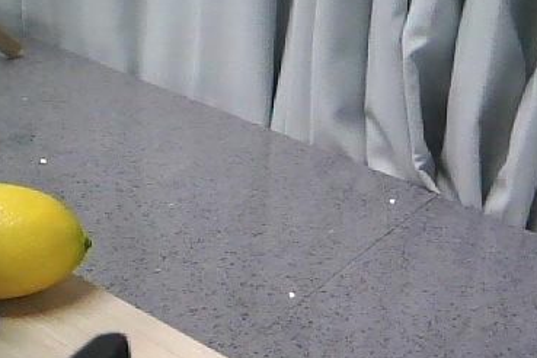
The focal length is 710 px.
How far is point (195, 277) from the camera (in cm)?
49.2
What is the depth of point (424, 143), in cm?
65.7
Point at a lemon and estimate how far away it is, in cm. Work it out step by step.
Position in the image: (29, 240)
Opposite edges: (15, 296), (42, 192)
Apparent span = √((42 − 15)² + (296 − 192)²) = 107 px
Physical span ≈ 5.9 cm
Distance = focal length × physical span ÷ apparent span = 710 × 5.9 ÷ 107 = 39.1 cm
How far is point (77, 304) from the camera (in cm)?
41.6
